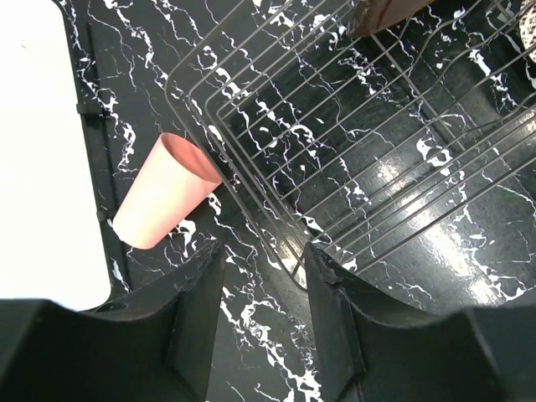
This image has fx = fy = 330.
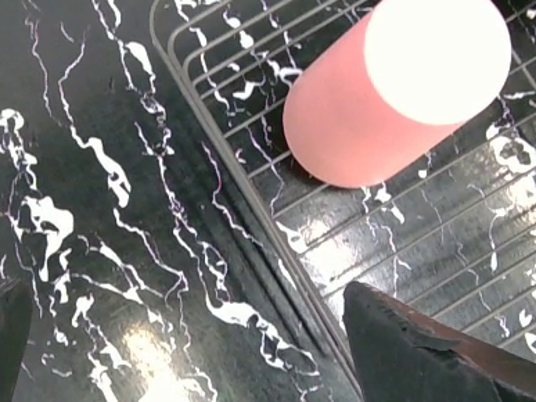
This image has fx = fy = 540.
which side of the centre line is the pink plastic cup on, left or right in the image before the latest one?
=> left
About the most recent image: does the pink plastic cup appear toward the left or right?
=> right
